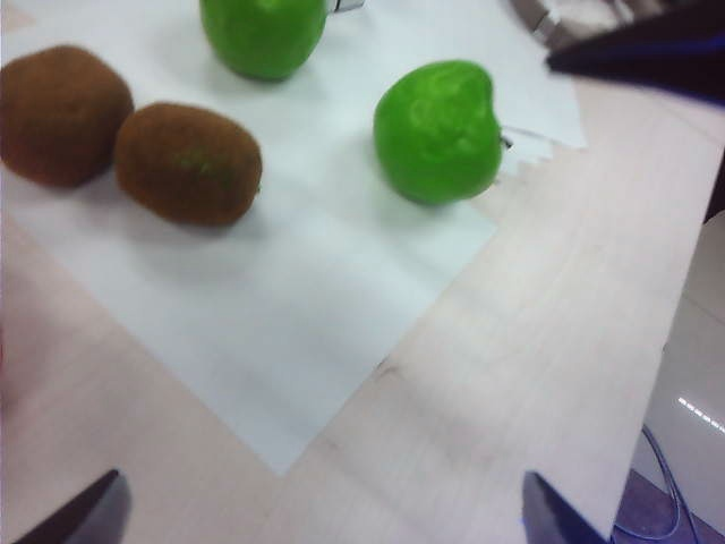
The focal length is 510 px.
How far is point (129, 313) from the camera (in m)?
0.24
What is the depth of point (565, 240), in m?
0.36
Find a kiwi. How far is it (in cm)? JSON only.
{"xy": [66, 104], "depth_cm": 23.7}
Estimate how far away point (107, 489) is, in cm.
8.6
